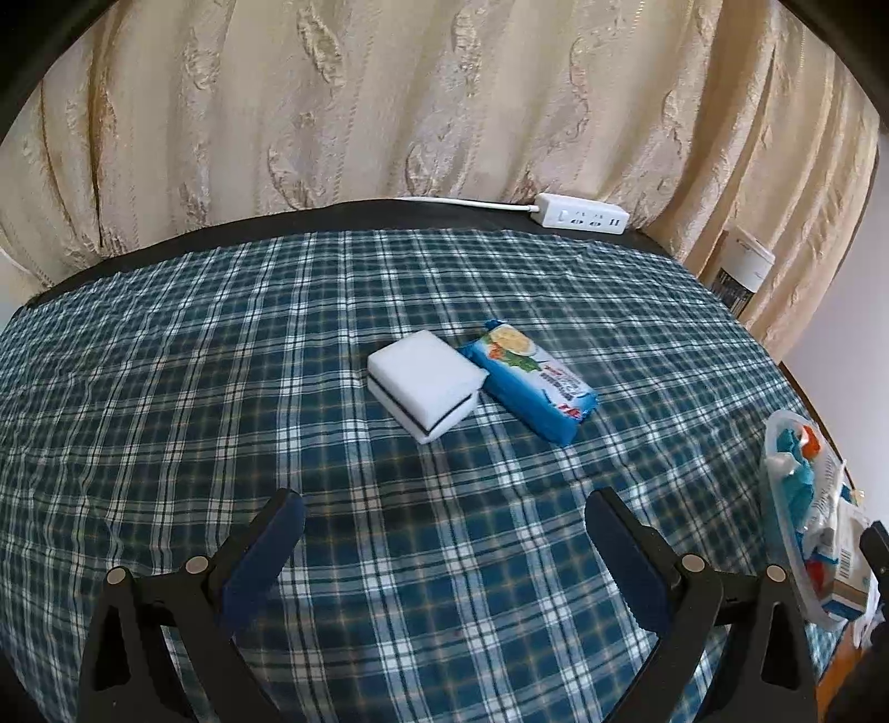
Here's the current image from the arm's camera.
Reading the photo row by row from the top, which of the white sponge or the white power strip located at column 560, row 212 would you reach first?
the white power strip
Stretching a string straight from the camera to each, which of the blue snack packet located at column 526, row 380 or the white power strip needs less string?
the blue snack packet
If a gradient fades the image to black at its top edge, which of the white power strip or the blue snack packet located at column 526, row 380 would be dimmed more?
the white power strip
If the white sponge stays put and the white power strip is nudged so they touch, which way is the white power strip nudged, right or left, as the camera sees it?
left
